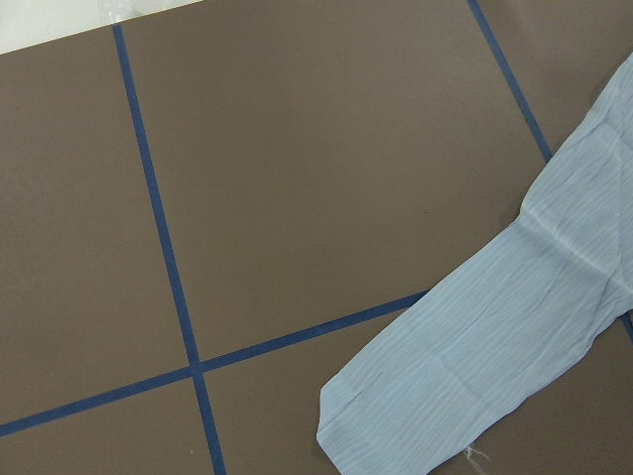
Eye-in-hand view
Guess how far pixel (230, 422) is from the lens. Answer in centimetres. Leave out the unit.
42.2

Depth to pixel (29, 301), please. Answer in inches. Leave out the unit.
17.8

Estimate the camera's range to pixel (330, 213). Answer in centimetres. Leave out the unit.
47.4

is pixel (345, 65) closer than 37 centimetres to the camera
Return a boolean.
False

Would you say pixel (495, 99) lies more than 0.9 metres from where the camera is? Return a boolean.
False

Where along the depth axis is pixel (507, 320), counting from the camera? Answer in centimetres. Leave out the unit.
44.2

